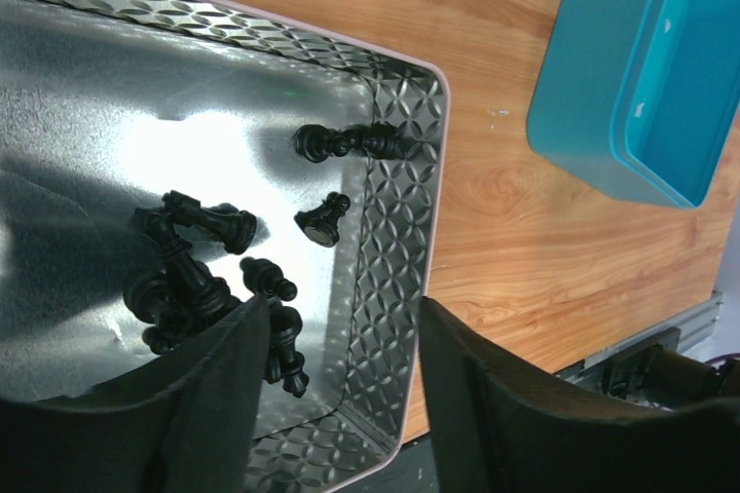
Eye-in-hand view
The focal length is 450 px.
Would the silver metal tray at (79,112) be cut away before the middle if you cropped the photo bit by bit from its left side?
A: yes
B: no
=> A: yes
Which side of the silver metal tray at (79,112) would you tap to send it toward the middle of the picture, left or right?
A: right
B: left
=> B: left
